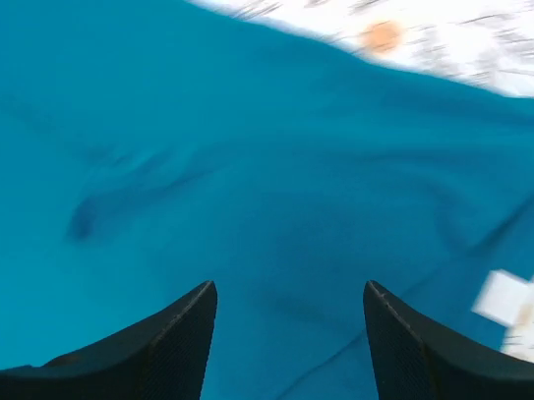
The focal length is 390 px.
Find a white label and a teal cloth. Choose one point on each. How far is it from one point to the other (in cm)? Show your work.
White label: at (504, 294), depth: about 21.6 cm
Teal cloth: at (170, 144), depth: about 22.7 cm
Difference in the image plane: about 21.0 cm
Depth difference = 22.7 - 21.6 = 1.1 cm
Total distance = sqrt(difference in the image plane^2 + depth difference^2) = sqrt(21.0^2 + 1.1^2) = 21.0 cm
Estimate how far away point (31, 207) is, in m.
0.240
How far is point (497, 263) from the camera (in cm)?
21.4
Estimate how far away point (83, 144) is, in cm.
23.4
